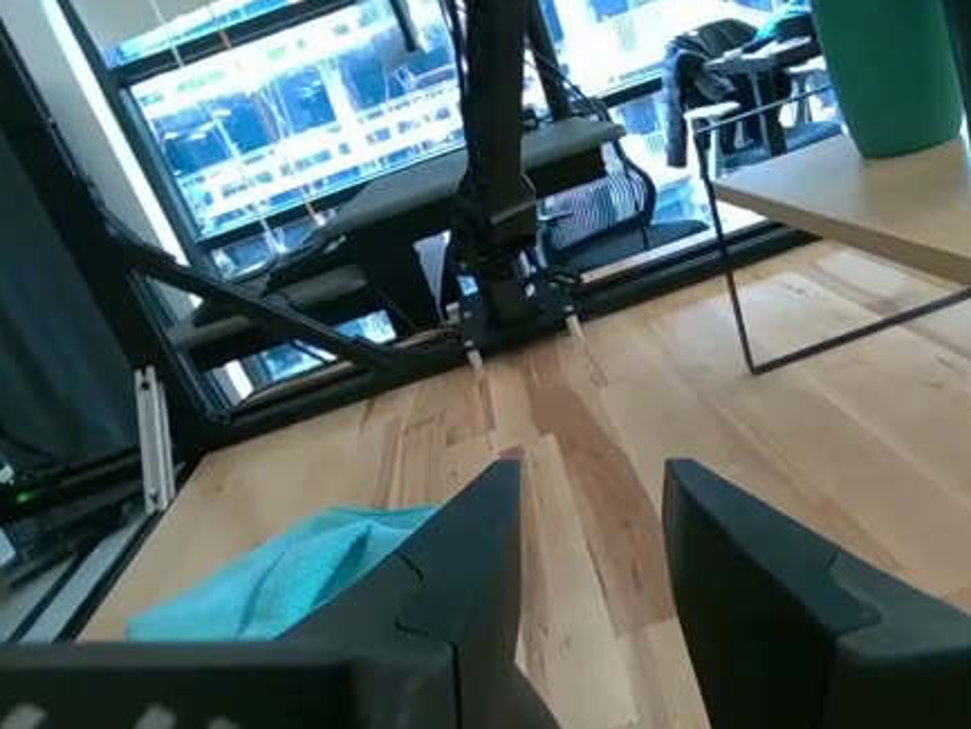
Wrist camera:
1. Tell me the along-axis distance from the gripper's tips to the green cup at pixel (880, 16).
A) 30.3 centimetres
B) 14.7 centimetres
A) 30.3 centimetres
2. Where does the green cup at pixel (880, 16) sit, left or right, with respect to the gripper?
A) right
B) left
A) right
